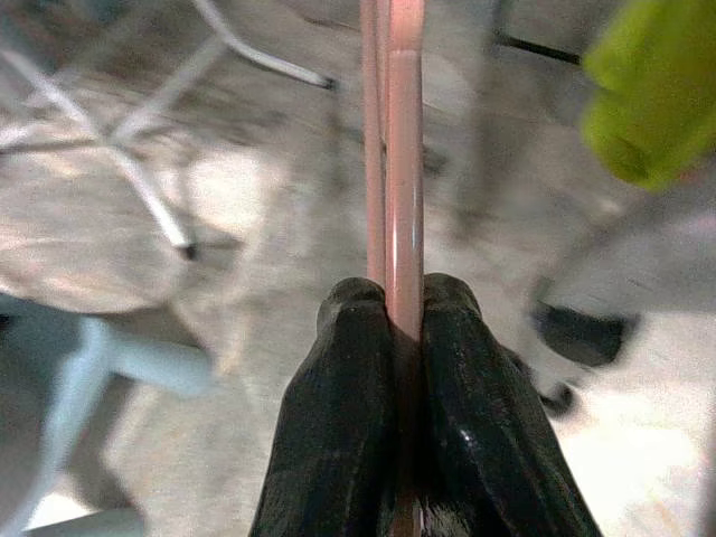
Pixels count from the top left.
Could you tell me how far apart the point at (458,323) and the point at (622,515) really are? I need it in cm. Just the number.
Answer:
77.2
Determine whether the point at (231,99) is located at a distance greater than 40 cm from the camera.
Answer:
Yes.
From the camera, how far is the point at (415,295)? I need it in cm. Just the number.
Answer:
7.3
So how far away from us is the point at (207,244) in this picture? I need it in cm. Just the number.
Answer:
88.4
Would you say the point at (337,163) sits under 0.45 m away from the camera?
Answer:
No.
